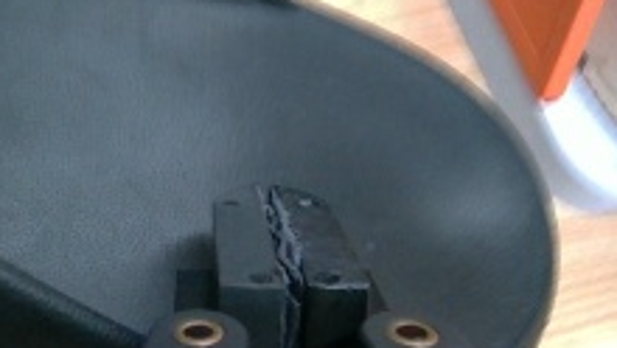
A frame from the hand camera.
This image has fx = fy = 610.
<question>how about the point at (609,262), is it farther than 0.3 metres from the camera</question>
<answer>No.</answer>
